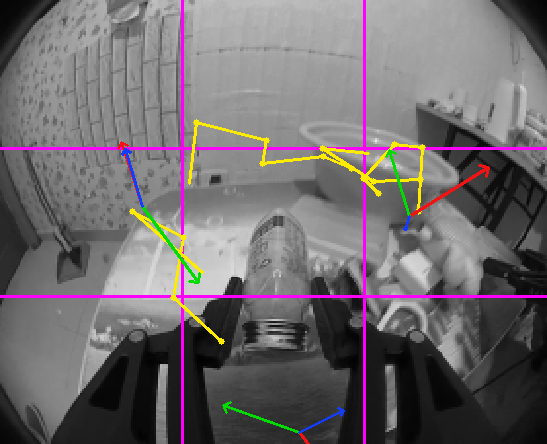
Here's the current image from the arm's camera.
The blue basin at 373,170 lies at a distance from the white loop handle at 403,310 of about 14 cm.
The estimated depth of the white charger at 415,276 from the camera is 16 cm.
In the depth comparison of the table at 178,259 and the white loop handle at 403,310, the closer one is the white loop handle.
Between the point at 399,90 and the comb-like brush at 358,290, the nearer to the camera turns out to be the comb-like brush at 358,290.
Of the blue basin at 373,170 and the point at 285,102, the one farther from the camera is the point at 285,102.
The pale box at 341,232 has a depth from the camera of 20 cm.
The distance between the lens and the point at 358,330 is 7 cm.
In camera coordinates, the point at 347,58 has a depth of 53 cm.
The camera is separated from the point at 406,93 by 60 cm.
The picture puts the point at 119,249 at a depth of 92 cm.
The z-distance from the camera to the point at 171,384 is 4 cm.
